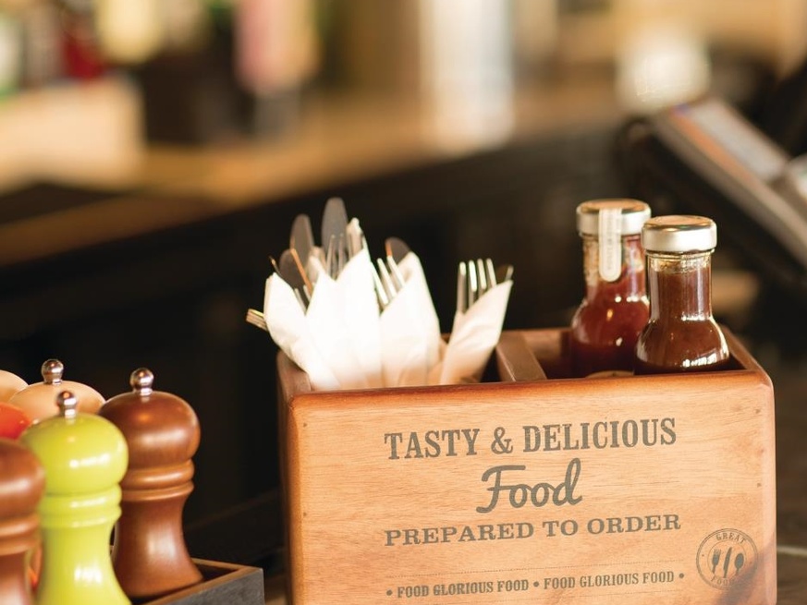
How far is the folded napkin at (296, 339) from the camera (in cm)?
207.3
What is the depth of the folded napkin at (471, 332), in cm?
214.4
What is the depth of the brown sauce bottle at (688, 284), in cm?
207.3
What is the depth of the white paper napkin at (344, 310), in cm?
209.1
